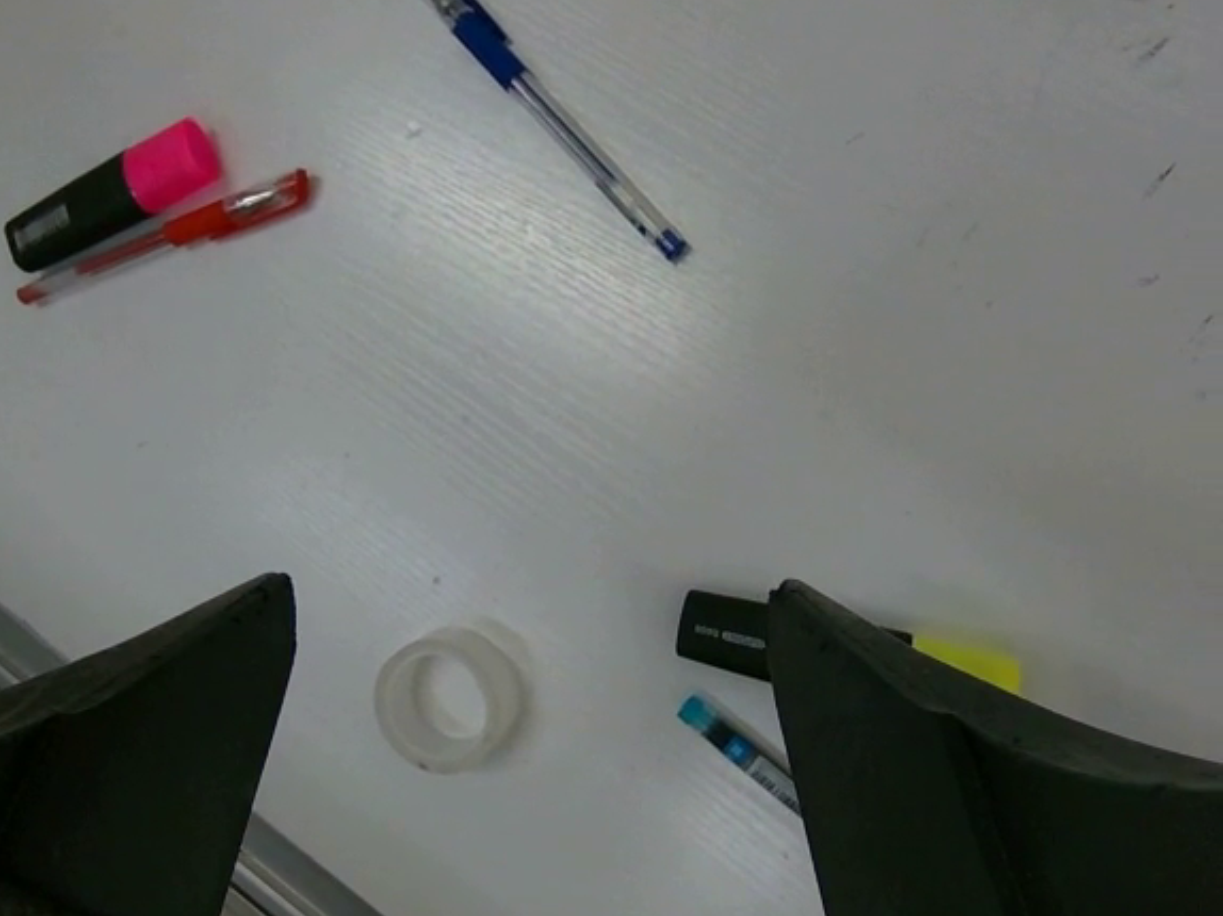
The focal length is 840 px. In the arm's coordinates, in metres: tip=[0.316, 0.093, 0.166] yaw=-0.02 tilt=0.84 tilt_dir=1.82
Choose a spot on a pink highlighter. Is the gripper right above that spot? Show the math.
Pink highlighter: pixel (173, 162)
Spot straight below the gripper: (668, 516)
Offset right in the picture ~ -0.190 m
Offset up in the picture ~ 0.132 m
Picture right, in the arm's axes = (cos(yaw), sin(yaw)) = (cos(-0.02), sin(-0.02)) = (1.000, -0.020)
Picture up, in the arm's axes = (-sin(yaw), cos(yaw)) = (0.020, 1.000)
Move = offset right * picture right + offset up * picture up = -0.190 * (1.000, -0.020) + 0.132 * (0.020, 1.000) = (-0.187, 0.136) m
New position = tip + move = (0.316, 0.093) + (-0.187, 0.136) = (0.129, 0.229) m
Length of the move = sqrt((-0.187)**2 + 0.136**2) = 0.231 m
Lined up (within 0.02 m)? 0.231 >= 0.02, so no
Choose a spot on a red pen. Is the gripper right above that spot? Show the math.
Red pen: pixel (254, 207)
Spot straight below the gripper: (668, 516)
Offset right in the picture ~ -0.160 m
Offset up in the picture ~ 0.115 m
Picture right, in the arm's axes = (cos(yaw), sin(yaw)) = (cos(-0.02), sin(-0.02)) = (1.000, -0.020)
Picture up, in the arm's axes = (-sin(yaw), cos(yaw)) = (0.020, 1.000)
Move = offset right * picture right + offset up * picture up = -0.160 * (1.000, -0.020) + 0.115 * (0.020, 1.000) = (-0.158, 0.118) m
New position = tip + move = (0.316, 0.093) + (-0.158, 0.118) = (0.158, 0.211) m
Length of the move = sqrt((-0.158)**2 + 0.118**2) = 0.197 m
Lined up (within 0.02 m)? 0.197 >= 0.02, so no
